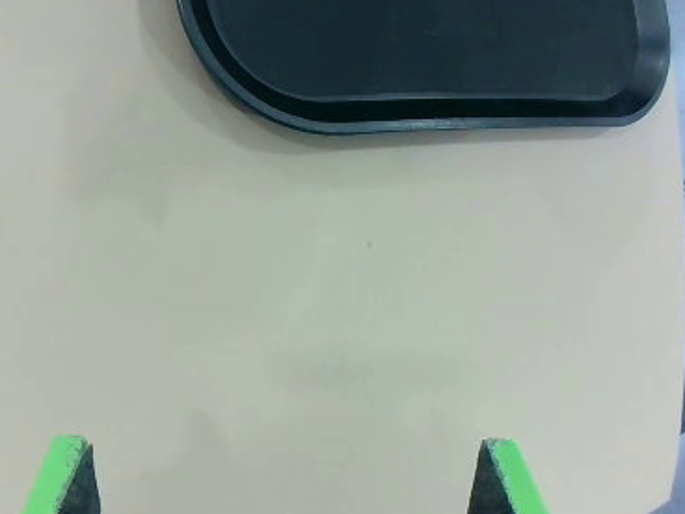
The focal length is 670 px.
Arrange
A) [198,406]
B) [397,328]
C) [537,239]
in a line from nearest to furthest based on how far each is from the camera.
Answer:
[198,406] → [397,328] → [537,239]

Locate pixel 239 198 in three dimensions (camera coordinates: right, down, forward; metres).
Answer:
(-0.041, -0.023, 0.262)

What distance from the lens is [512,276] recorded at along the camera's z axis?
319mm

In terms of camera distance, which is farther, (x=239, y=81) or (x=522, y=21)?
(x=522, y=21)

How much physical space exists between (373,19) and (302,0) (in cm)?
3.2

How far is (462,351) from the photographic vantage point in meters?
0.310

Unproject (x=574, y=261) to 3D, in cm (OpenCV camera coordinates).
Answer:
(12.0, 0.2, 33.5)

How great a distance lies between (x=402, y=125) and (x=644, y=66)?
16.9 centimetres

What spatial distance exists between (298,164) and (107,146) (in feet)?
0.254

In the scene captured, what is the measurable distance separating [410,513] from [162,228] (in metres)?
0.177

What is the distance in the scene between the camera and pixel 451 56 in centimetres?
29.1

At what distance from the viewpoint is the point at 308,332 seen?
27.8cm

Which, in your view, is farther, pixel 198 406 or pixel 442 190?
pixel 442 190

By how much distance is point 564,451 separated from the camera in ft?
1.127

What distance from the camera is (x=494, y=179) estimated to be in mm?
311

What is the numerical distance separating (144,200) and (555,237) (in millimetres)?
200

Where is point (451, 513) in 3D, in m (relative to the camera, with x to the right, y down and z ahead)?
(0.056, 0.127, 0.316)

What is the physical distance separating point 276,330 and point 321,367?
0.086ft

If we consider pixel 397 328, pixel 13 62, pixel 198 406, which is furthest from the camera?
pixel 397 328

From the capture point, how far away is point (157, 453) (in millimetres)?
255

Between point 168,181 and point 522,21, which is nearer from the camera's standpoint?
point 168,181

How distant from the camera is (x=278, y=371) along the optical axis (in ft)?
0.899

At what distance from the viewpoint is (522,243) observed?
320mm
